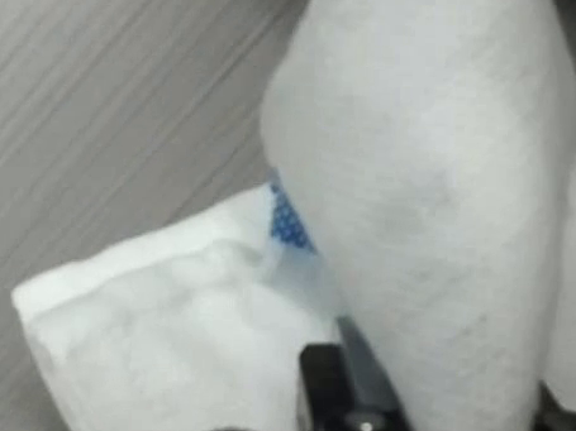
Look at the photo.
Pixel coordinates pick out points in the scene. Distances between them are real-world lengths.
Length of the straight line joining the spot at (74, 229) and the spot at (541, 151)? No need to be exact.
Roughly 5 in in a straight line.
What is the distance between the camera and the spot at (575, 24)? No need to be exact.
Close to 9 in.
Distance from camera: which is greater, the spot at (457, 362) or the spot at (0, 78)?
The spot at (0, 78) is the more distant one.
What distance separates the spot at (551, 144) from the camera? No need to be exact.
The spot at (551, 144) sits about 6 in away.
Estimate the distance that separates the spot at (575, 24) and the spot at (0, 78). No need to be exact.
5 in
